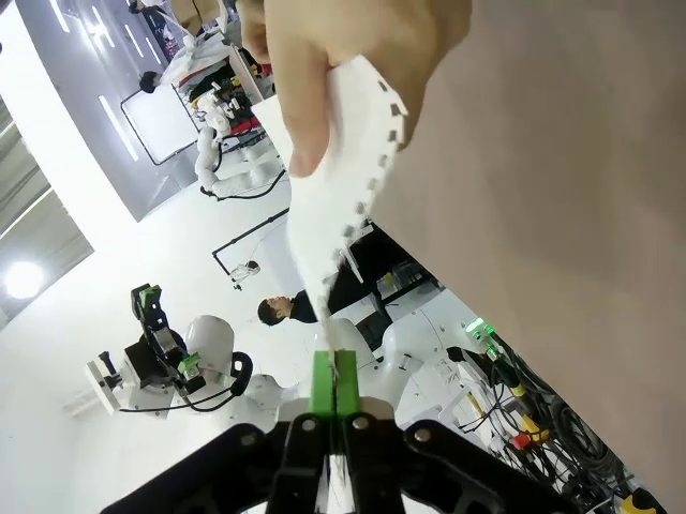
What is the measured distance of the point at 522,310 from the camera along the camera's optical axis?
357 millimetres

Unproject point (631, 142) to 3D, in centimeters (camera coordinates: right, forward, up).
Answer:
(13.2, 13.7, 5.7)

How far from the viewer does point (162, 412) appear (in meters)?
0.482

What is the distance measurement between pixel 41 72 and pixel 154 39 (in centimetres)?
194.4

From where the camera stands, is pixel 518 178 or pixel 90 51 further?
pixel 90 51

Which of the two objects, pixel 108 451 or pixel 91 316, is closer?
pixel 108 451

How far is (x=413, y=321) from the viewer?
79.7cm

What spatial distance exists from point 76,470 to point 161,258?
2.133 meters

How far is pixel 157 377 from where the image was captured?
1.507ft

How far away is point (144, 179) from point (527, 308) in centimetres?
374.3

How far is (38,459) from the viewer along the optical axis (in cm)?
245.5

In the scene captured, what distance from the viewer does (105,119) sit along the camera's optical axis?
298.2cm

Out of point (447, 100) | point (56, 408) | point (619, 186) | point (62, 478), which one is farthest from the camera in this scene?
point (56, 408)

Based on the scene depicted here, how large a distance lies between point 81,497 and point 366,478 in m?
3.729

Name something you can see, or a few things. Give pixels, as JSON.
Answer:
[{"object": "sheet", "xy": [332, 214]}]

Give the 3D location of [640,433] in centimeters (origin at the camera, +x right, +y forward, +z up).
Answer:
(23.5, 22.4, -13.1)

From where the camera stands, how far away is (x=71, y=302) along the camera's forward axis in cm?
286.6

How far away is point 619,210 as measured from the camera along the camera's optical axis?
0.169 m
